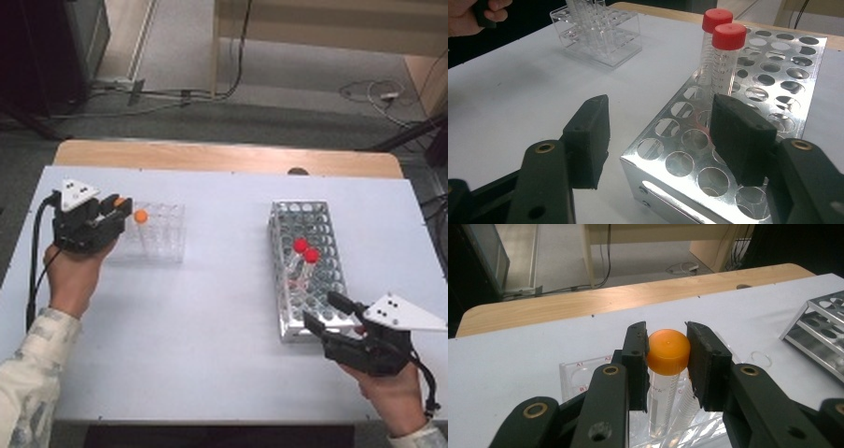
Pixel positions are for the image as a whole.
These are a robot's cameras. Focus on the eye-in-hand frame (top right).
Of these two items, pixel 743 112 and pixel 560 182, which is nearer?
pixel 560 182

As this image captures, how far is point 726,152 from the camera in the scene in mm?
90

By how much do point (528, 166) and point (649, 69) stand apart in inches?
11.84

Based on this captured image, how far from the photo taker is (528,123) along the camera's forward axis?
282mm

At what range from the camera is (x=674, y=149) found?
144 millimetres

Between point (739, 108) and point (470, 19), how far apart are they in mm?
381

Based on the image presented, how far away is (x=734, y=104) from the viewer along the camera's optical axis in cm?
9.0

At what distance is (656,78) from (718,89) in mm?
176

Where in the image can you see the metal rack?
[727,161]

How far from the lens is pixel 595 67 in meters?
0.367

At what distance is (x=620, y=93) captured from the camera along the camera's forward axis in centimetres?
30.8

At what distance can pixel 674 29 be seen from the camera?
444 mm

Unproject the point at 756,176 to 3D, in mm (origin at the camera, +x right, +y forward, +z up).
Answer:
(43, 78, -25)

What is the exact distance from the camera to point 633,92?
1.005ft

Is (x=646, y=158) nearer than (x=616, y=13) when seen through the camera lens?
Yes

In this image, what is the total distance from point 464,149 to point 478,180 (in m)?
0.064

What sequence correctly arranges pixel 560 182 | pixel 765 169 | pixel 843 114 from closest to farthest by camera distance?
pixel 560 182
pixel 765 169
pixel 843 114

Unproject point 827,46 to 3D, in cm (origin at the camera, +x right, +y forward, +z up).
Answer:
(33.8, 37.5, 12.2)
